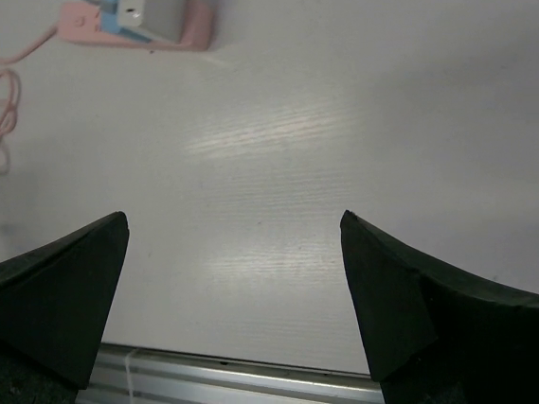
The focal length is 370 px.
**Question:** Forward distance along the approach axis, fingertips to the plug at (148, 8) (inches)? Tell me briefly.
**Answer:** Still 8.7 in.

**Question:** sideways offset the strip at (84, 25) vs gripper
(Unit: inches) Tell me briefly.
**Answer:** Close to 7.0 in left.

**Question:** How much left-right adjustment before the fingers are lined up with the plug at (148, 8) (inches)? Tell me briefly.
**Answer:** About 3.0 in left, I think.

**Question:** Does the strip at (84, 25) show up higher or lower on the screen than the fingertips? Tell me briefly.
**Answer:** The strip at (84, 25) is higher in the photo.

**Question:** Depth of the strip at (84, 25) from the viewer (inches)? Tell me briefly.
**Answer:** 16.3 in or so.

